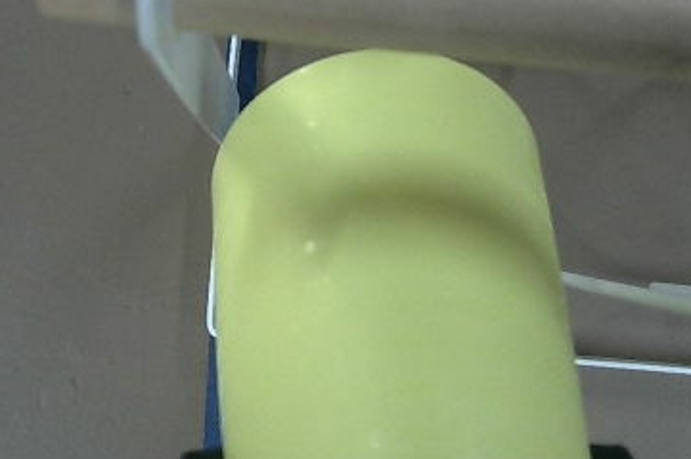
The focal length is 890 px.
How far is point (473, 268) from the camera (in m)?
0.140
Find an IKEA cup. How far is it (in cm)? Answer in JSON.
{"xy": [406, 444], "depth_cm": 12.4}
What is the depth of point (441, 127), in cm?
15.2
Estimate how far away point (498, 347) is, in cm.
13.4
